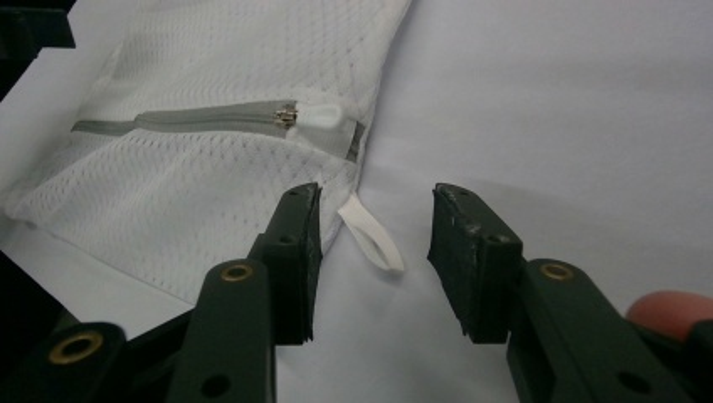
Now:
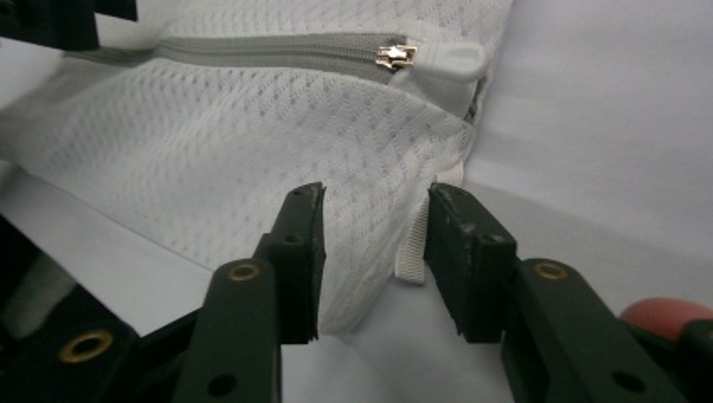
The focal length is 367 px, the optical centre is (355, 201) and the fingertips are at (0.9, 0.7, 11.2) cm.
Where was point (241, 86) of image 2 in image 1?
[190, 147]
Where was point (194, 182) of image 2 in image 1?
[159, 224]
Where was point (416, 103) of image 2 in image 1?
[306, 150]
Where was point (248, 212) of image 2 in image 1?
[198, 246]
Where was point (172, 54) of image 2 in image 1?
[145, 125]
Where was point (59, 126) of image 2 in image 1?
[62, 188]
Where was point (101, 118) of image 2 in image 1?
[93, 179]
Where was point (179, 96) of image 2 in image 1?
[148, 157]
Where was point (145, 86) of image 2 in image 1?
[124, 151]
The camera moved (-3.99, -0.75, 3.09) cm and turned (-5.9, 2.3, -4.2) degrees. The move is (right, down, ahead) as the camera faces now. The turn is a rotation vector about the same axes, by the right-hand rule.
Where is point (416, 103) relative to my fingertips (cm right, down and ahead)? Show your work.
Same point in image 1: (306, 150)
Lens distortion: small
With the camera's turn undone = (306, 150) rotated by (5.9, -2.3, 4.2) degrees = (295, 106)
Parallax in x = 295 − 416 = -121 px
Pixels from centre = 295 − 355 = -60 px
Depth = (focal length × move right − pixels from centre × move ahead) ÷ parallax = (367 × (-3.99) − (-60) × 3.09) ÷ (-121) = (-1464.33 − (-185.4)) ÷ (-121) = -1278.93 ÷ (-121) = 10.6 cm
Right of the camera = (x − centre x) × depth ÷ focal length = (416 − 355) × 10.6 ÷ 367 = 1.8 cm
Down from the camera = (y − centre y) × depth ÷ focal length = (103 − 201) × 10.6 ÷ 367 = -2.8 cm
From the fingertips = (right, down, depth) − fingertips = (1.8, -2.8, 10.6) − (0.9, 0.7, 11.2) = (0.9, -3.5, -0.6) cm
Between the fingers? no
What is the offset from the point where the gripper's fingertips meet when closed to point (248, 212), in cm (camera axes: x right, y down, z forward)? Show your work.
Same point in image 1: (198, 246)
Lens distortion: small
With the camera's turn undone = (198, 246) rotated by (5.9, -2.3, 4.2) degrees = (180, 196)
Parallax in x = 180 − 248 = -68 px
Pixels from centre = 180 − 355 = -175 px
Depth = (focal length × move right − pixels from centre × move ahead) ÷ parallax = (367 × (-3.99) − (-175) × 3.09) ÷ (-68) = (-1464.33 − (-540.75)) ÷ (-68) = -923.58 ÷ (-68) = 13.6 cm
Right of the camera = (x − centre x) × depth ÷ focal length = (248 − 355) × 13.6 ÷ 367 = -4.0 cm
Down from the camera = (y − centre y) × depth ÷ focal length = (212 − 201) × 13.6 ÷ 367 = 0.4 cm
From the fingertips = (right, down, depth) − fingertips = (-4.0, 0.4, 13.6) − (0.9, 0.7, 11.2) = (-4.9, -0.3, 2.4) cm
Between the fingers? no
